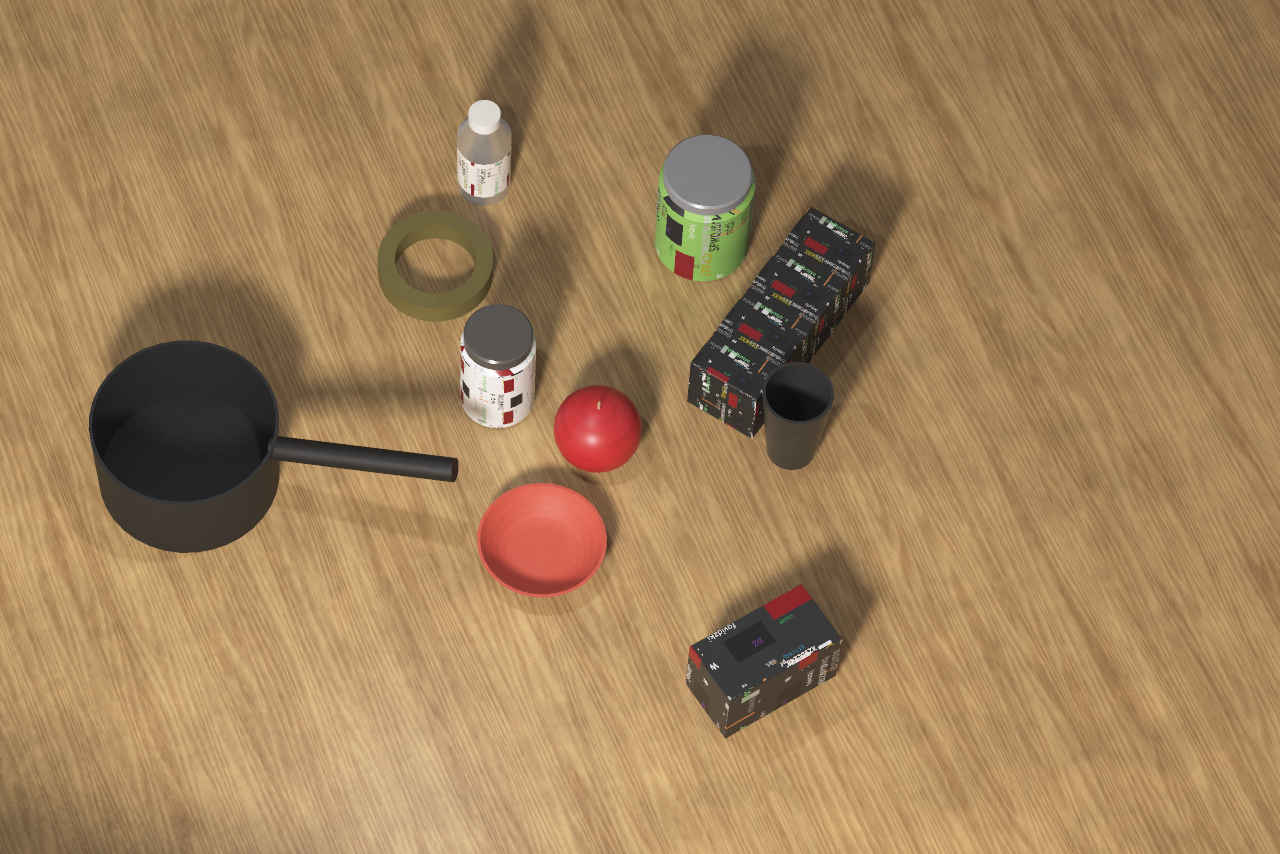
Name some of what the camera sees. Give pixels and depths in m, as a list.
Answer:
- jar (497,366): 4.065 m

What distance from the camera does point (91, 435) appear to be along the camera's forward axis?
4.03 m

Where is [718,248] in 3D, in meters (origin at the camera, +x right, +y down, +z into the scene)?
(0.073, -0.166, 4.196)

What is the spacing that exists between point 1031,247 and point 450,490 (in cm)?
61.0

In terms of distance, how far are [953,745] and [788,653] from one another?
17.6 centimetres

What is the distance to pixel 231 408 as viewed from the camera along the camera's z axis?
415.8 centimetres

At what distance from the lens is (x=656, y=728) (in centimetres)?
401.5

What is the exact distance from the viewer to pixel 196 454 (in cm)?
413.3

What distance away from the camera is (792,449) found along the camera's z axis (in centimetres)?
411.0

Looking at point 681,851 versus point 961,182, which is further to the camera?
point 961,182

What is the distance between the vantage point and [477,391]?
410.8 cm

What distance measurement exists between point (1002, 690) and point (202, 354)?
78.4cm

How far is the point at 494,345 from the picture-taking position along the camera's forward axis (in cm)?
406.8

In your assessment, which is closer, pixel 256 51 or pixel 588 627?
pixel 588 627

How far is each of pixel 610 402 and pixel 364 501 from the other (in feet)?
0.80

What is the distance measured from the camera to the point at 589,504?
4.09 metres

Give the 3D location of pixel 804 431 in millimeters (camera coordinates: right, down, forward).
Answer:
(148, 4, 4075)
